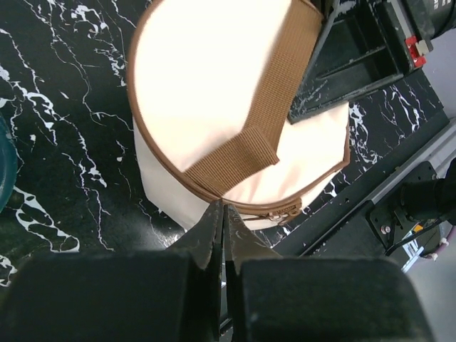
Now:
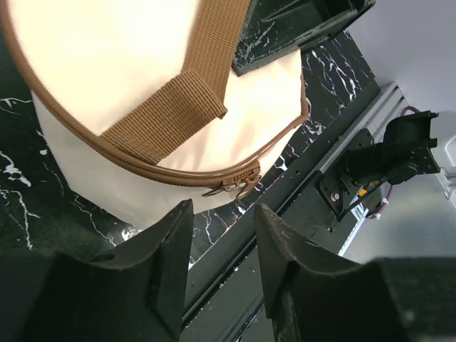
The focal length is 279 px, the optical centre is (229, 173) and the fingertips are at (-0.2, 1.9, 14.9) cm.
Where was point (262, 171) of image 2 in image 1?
[304, 205]
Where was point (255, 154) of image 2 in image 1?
[298, 192]
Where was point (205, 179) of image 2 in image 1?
[256, 210]
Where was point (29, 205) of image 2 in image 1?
[103, 203]
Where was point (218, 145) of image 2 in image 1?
[269, 182]
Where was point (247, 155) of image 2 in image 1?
[291, 193]
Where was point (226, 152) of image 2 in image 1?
[275, 189]
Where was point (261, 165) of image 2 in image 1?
[302, 202]
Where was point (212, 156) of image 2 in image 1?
[263, 191]
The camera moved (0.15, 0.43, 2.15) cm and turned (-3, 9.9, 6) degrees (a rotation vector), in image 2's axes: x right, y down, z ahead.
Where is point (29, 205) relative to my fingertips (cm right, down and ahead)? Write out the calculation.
Match in image 1: (103, 203)
Lens distortion: small, but the parallax is too slight for a reliable depth
Depth by eye ≈ 26.0 cm
Right of the camera ≈ -18.9 cm
Down from the camera ≈ 3.0 cm
From the fingertips = (right, down, depth) - fingertips = (-18.9, 3.0, 26.0) - (-0.2, 1.9, 14.9) = (-18.7, 1.1, 11.1) cm
If I closed now, would that point be between the fingertips? no
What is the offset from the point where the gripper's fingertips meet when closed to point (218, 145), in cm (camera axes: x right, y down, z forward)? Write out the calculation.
Match in image 1: (269, 182)
Lens distortion: too large to triangulate
Depth by eye ≈ 14.3 cm
Right of the camera = (x - centre x) × depth / focal length = (218 - 229) × 14.3 / 279 = -0.6 cm
Down from the camera = (y - centre y) × depth / focal length = (145 - 173) × 14.3 / 279 = -1.4 cm
From the fingertips = (right, down, depth) - fingertips = (-0.6, -1.4, 14.3) - (-0.2, 1.9, 14.9) = (-0.4, -3.3, -0.6) cm
If I closed now, would that point be between the fingertips? no
